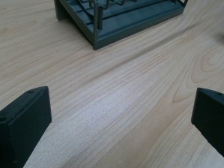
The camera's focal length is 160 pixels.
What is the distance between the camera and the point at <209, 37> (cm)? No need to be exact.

Maybe 28 centimetres.

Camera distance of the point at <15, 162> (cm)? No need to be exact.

Around 6 centimetres.

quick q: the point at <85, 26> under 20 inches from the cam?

Yes.

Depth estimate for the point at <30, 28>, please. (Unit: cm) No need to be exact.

That's 23 centimetres.

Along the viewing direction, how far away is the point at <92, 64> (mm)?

Close to 193 millimetres.

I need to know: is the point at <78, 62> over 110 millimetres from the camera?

Yes.

